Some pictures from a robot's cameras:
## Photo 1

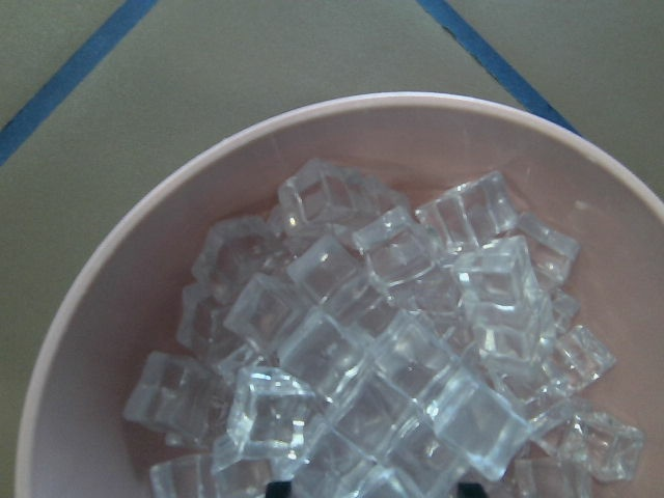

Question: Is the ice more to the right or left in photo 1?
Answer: Right.

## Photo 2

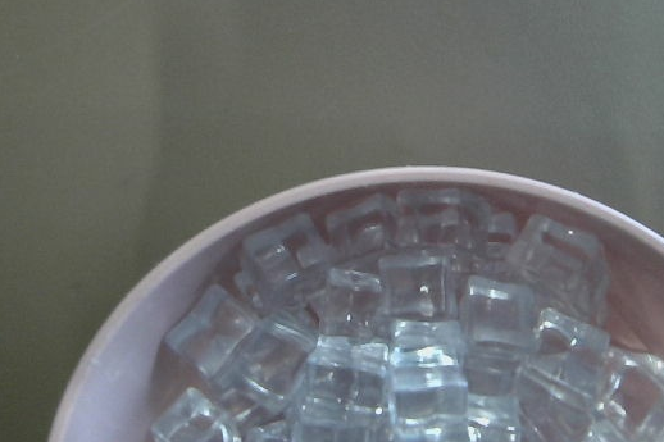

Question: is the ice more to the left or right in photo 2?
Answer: Left.

